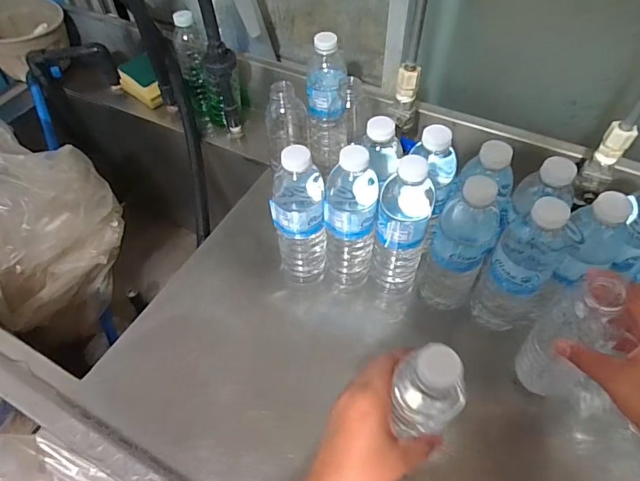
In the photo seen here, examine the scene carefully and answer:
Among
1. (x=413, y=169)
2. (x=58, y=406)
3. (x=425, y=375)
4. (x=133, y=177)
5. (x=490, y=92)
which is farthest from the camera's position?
(x=133, y=177)

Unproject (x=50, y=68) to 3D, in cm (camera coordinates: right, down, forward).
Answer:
(-53.7, -34.3, 87.3)

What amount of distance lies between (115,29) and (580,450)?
1042mm

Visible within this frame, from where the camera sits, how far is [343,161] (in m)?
0.463

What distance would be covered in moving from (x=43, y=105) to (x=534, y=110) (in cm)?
91.6

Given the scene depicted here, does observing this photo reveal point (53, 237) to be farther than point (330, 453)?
Yes

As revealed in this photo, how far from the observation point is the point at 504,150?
0.459m

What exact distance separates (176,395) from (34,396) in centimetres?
16.8

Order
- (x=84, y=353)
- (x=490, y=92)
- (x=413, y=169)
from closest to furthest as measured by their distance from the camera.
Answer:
(x=413, y=169) < (x=490, y=92) < (x=84, y=353)

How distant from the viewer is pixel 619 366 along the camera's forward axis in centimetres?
33.0

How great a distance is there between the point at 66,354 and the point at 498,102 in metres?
0.859

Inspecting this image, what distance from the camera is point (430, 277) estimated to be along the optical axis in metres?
0.583

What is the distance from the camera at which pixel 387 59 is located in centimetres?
72.7

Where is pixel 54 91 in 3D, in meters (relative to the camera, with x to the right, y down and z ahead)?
(-0.541, -0.303, 0.890)

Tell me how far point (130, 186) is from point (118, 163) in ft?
0.205

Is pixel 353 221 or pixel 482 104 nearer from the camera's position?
pixel 353 221

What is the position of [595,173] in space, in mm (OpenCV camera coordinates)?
(322, -78, 512)

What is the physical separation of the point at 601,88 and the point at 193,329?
652 millimetres

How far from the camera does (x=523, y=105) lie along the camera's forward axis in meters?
0.688

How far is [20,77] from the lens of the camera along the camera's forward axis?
91.0 cm

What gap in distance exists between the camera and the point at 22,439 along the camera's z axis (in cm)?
79.6

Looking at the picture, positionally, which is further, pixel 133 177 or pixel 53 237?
pixel 133 177

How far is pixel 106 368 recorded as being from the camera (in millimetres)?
534
